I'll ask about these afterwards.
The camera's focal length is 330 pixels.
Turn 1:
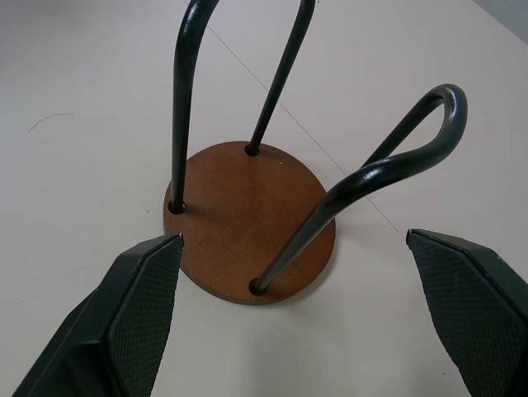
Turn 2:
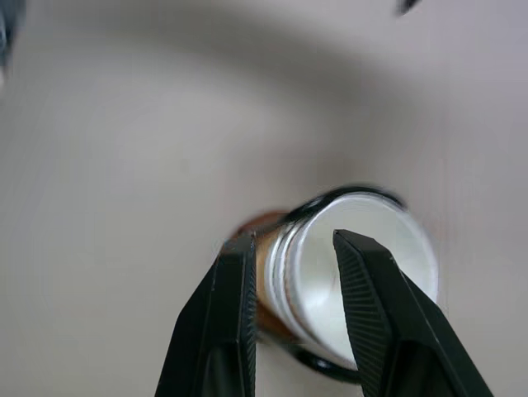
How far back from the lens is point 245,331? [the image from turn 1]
16.4 cm.
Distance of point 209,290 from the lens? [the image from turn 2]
6.9 cm.
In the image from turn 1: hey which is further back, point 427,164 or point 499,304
Point 427,164.
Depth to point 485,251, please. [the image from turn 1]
7.6 cm.
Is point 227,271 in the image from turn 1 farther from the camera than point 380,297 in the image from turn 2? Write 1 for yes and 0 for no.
1
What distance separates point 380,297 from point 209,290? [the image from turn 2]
3.5 cm.
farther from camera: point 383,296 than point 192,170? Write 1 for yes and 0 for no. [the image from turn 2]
0
